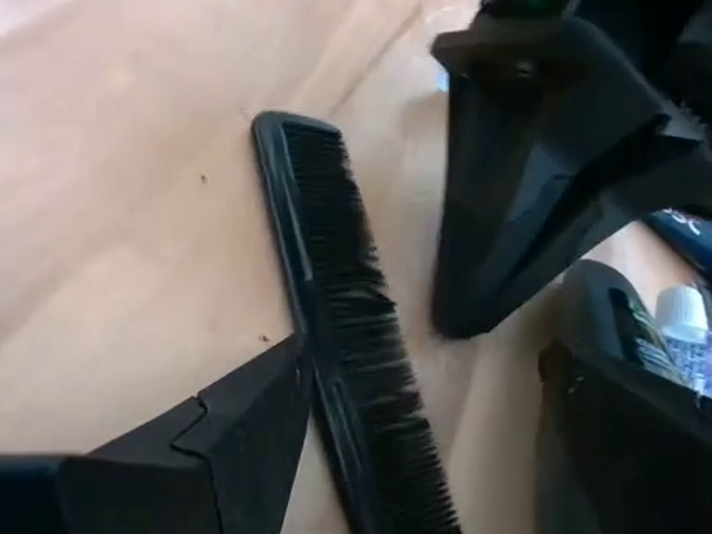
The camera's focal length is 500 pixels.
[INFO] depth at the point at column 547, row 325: 16.4 cm
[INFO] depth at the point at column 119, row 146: 12.0 cm
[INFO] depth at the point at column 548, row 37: 11.0 cm
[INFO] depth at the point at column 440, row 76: 19.8 cm
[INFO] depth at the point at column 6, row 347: 9.2 cm
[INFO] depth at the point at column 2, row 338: 9.2 cm
